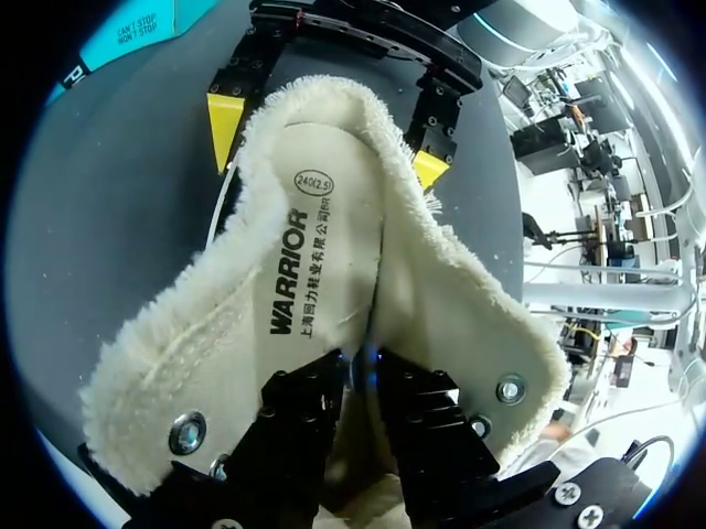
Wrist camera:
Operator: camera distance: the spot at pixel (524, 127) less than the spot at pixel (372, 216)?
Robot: no
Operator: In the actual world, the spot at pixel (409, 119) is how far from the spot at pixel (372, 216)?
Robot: approximately 10.5 centimeters
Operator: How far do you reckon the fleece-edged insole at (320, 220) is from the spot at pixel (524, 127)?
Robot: approximately 216.7 centimeters
